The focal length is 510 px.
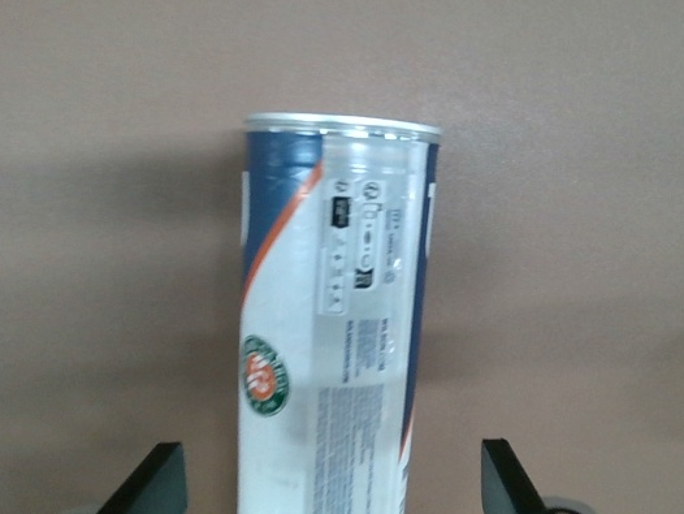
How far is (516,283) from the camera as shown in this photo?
0.801 ft

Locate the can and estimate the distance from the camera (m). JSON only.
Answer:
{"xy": [333, 341], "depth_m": 0.168}

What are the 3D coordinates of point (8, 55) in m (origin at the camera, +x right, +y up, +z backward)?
(-0.144, 0.087, -0.226)

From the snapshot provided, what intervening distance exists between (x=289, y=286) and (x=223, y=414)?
124mm

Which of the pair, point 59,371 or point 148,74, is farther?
point 59,371

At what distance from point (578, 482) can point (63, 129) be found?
31.3 cm

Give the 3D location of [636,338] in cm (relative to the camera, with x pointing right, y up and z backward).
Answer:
(15.1, -4.2, -24.9)

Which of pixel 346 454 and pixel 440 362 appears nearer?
pixel 346 454

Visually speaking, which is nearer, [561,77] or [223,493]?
[561,77]

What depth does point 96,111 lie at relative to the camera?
0.23m

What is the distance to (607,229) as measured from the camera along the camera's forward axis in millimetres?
238

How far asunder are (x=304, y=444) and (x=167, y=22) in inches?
7.27

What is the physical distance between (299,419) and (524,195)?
14.6cm

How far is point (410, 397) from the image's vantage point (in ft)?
0.63

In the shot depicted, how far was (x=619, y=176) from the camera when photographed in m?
0.23

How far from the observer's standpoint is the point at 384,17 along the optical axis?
221mm

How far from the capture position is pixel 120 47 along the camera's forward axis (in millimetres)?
225

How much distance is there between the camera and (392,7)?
220 millimetres
